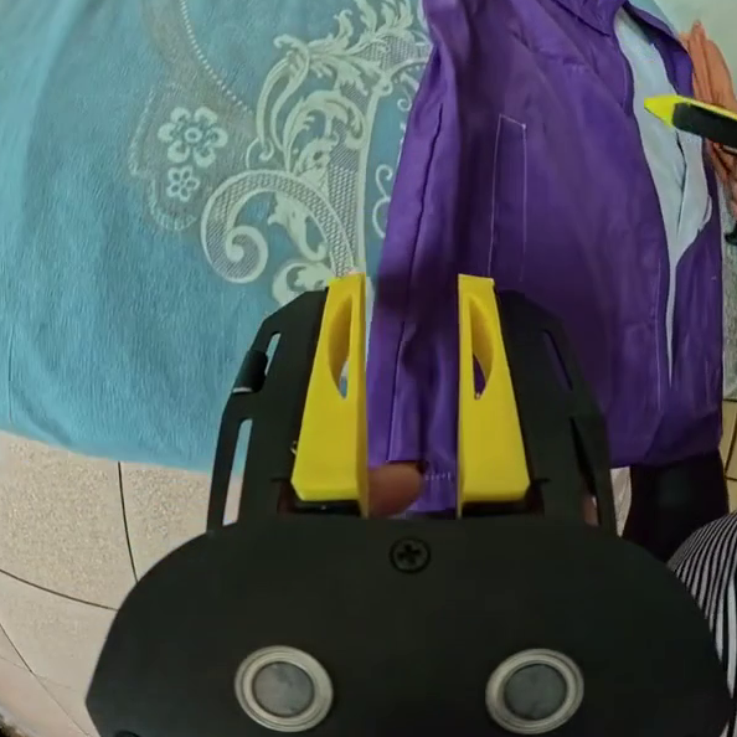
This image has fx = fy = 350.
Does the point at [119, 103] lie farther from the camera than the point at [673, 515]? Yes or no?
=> No.
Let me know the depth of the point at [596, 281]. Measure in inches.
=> 11.5 in.
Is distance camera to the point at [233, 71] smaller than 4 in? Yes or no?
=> No.
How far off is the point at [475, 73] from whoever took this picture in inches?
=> 8.5 in.
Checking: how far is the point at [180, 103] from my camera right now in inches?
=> 6.1 in.
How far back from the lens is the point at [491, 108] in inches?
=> 9.0 in.
